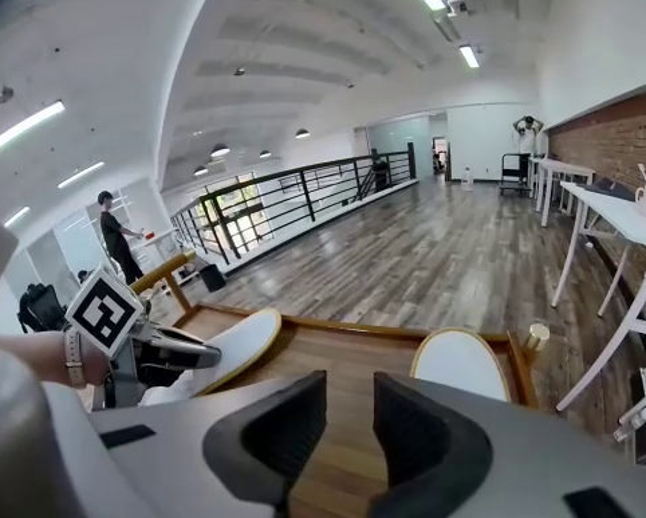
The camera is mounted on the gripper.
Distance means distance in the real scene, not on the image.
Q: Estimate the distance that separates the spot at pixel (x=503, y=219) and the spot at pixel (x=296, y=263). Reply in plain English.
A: Approximately 271 cm.
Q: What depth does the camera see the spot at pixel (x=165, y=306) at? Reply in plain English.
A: Depth: 229 cm.
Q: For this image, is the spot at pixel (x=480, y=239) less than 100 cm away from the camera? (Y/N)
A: N
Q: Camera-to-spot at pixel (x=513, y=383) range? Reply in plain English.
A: I'd estimate 14 cm.
